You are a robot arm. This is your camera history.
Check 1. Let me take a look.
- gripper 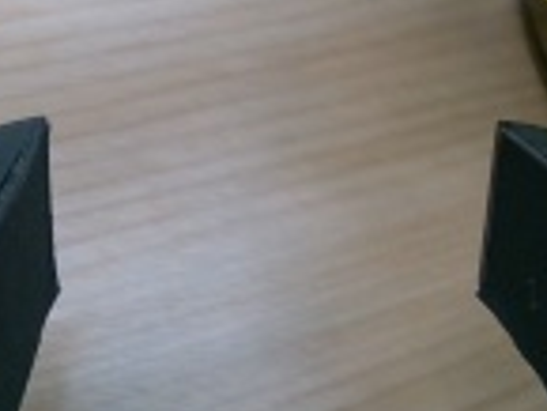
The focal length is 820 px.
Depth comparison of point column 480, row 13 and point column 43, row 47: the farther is point column 480, row 13.
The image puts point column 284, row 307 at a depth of 5.3 inches.
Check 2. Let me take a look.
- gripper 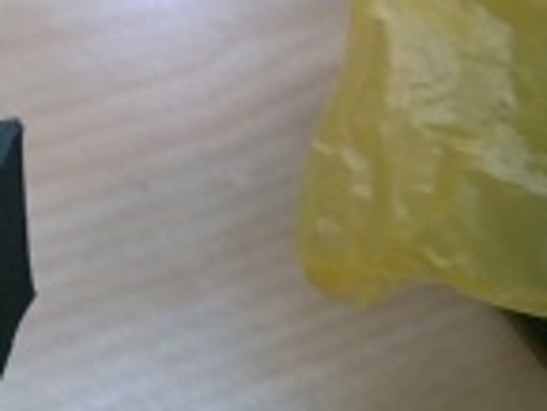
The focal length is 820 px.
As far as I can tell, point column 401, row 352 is 6.0 inches from the camera.
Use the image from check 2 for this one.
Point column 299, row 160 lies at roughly 6.9 inches from the camera.
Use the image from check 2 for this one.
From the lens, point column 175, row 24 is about 7.7 inches away.
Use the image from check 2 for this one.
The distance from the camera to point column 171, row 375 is 5.8 inches.
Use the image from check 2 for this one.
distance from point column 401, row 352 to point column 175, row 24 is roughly 3.7 inches
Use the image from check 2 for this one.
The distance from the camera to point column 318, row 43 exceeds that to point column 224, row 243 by 1.2 inches.
